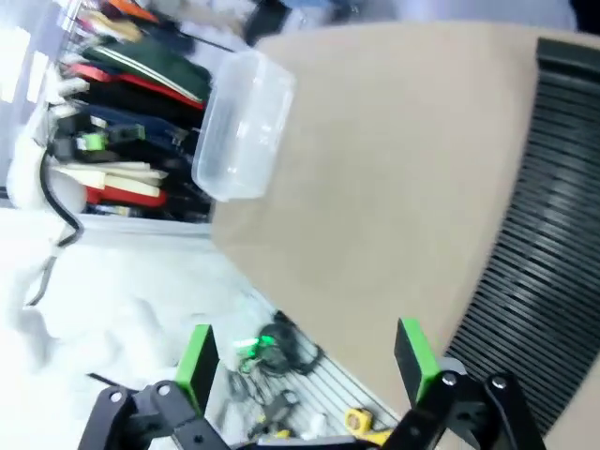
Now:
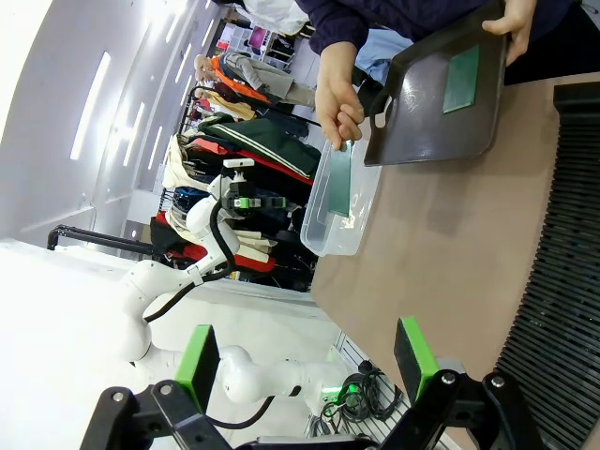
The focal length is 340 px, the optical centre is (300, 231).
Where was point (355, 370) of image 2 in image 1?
[268, 320]
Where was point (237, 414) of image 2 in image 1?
[149, 371]
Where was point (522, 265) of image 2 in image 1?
[480, 223]
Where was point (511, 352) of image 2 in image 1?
[473, 321]
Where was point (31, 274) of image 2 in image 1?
out of view
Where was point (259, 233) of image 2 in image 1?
[145, 164]
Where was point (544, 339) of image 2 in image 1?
[511, 310]
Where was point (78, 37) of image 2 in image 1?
out of view
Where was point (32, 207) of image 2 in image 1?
out of view
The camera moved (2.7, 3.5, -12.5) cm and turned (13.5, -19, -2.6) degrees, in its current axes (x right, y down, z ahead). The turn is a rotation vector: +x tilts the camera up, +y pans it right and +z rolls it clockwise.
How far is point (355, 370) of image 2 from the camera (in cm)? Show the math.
Match in image 1: (268, 320)
Lens distortion: too large to triangulate
Depth by eye: about 99.8 cm
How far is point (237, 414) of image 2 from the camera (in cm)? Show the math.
Match in image 1: (149, 371)
Lens distortion: too large to triangulate
Depth by eye: about 125.5 cm
